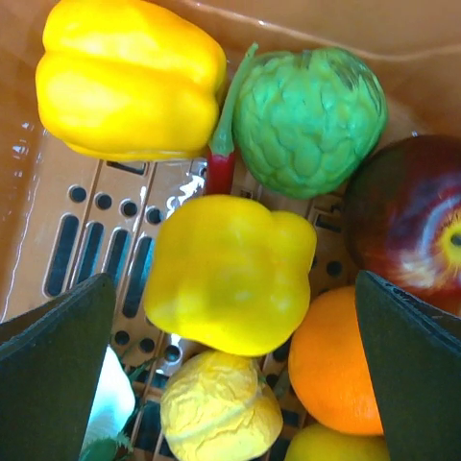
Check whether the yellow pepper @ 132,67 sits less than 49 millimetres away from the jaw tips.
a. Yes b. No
b
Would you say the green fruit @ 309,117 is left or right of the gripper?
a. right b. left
a
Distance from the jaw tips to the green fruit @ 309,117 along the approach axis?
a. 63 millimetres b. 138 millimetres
a
